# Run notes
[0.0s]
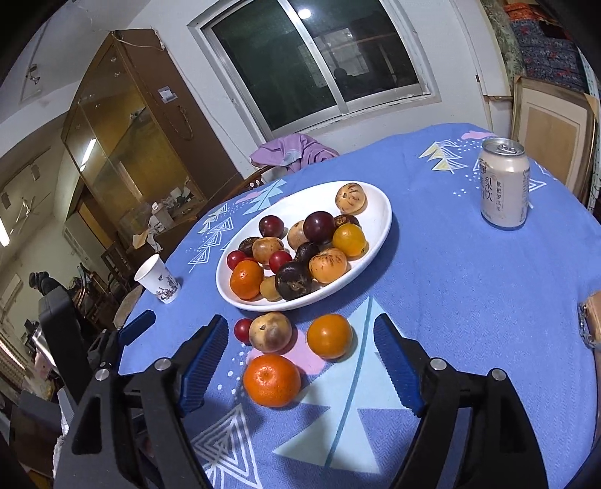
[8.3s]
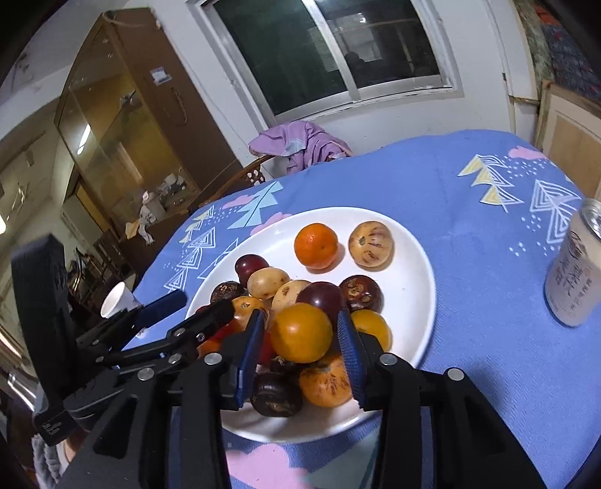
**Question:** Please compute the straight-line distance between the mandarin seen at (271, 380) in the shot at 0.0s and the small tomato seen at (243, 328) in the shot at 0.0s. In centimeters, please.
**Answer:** ~8.8 centimetres

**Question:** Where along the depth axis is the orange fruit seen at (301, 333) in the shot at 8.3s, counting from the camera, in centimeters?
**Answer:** 11.9 centimetres from the camera.

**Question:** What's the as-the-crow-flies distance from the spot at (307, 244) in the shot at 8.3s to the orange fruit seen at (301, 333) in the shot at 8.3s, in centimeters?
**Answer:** That's roughly 12.1 centimetres.

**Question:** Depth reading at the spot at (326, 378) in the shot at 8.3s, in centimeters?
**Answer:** That's 12.9 centimetres.

